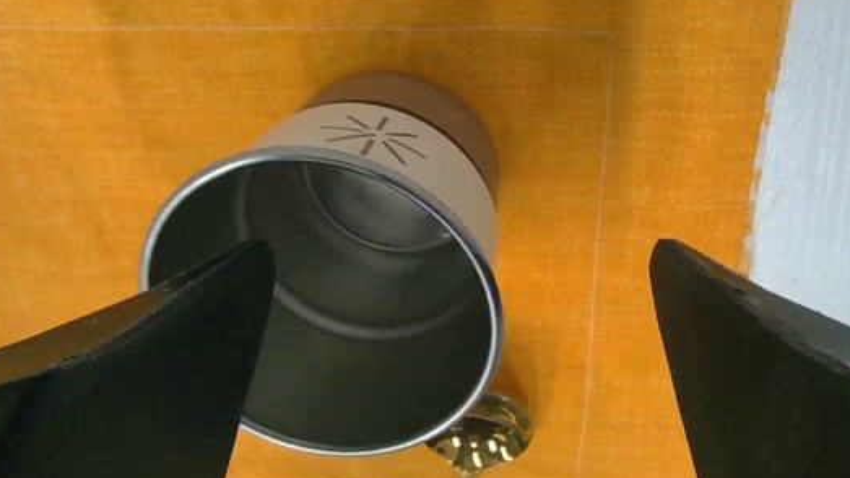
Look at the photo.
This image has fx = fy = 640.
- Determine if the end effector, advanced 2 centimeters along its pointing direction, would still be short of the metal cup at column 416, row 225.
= yes
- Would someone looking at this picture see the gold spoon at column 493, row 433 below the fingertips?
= yes
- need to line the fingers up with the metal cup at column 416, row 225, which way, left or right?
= left
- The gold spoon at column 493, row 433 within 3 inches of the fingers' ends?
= no
